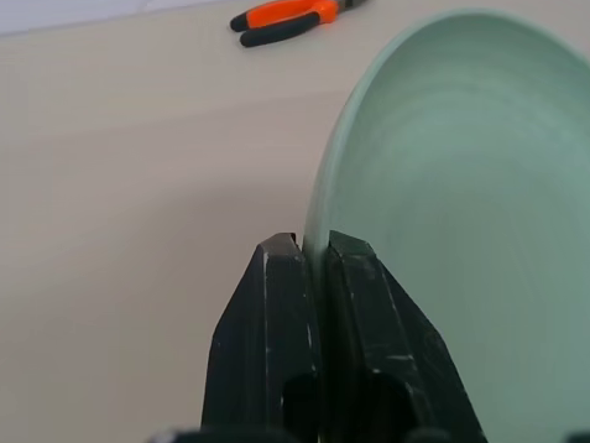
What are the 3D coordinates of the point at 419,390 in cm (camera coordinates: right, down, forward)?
(1.6, 2.1, 6.3)

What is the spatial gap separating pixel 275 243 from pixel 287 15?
14.47 inches

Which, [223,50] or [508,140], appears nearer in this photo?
[508,140]

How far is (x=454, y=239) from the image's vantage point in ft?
0.49

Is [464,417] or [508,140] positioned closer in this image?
[464,417]

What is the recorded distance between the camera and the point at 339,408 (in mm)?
69

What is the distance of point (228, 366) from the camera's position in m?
0.07

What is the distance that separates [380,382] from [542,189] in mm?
145

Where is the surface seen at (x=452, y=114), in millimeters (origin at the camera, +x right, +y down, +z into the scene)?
(52, -35, 163)

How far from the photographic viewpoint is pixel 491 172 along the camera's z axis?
168mm

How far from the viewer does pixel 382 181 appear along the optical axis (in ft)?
0.46

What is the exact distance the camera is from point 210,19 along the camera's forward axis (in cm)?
43.2

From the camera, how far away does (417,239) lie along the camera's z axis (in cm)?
14.2

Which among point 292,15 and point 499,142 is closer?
point 499,142

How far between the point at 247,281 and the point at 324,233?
0.02 meters

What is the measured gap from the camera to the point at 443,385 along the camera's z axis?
6.4cm

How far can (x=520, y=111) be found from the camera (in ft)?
0.59

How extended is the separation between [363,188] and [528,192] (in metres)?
0.08

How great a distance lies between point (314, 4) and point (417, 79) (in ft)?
0.96

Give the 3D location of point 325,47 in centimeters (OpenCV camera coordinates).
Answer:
(2.5, -14.3, 39.7)

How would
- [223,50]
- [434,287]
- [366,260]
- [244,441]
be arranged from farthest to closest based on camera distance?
1. [223,50]
2. [434,287]
3. [366,260]
4. [244,441]

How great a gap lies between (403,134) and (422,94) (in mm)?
17

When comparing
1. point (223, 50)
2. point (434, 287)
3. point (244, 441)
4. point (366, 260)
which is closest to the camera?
point (244, 441)
